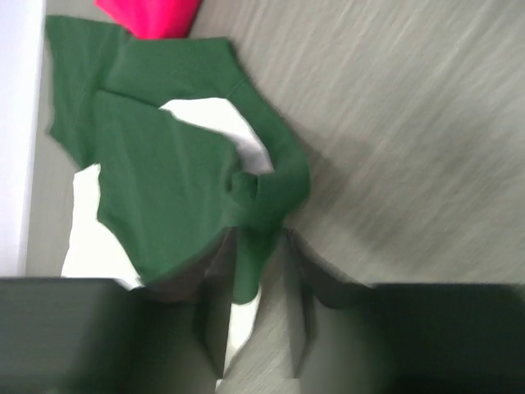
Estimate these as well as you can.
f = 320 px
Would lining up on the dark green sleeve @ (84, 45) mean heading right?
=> No
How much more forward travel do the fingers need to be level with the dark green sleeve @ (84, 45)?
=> Roughly 33.0 cm
